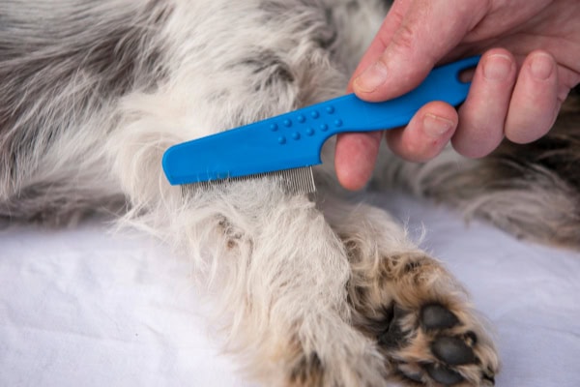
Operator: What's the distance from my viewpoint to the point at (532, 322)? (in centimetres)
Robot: 39.1
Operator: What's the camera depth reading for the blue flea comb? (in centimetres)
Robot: 38.4
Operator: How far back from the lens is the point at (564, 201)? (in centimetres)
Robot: 48.0
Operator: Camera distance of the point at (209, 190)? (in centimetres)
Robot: 39.2
